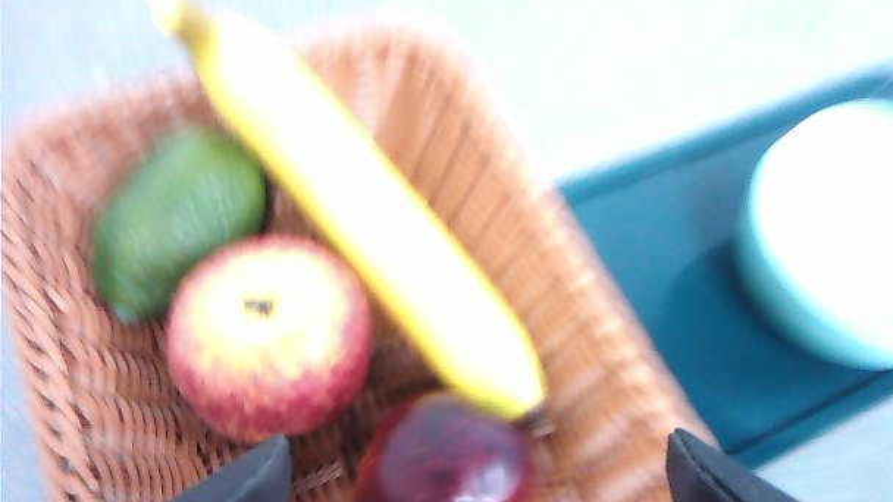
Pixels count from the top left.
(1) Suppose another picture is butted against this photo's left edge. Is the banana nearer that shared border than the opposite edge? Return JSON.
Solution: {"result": "yes"}
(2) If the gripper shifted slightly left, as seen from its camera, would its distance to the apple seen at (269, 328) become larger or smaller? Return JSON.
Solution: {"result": "smaller"}
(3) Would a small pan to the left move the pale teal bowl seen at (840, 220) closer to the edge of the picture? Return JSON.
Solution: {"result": "yes"}
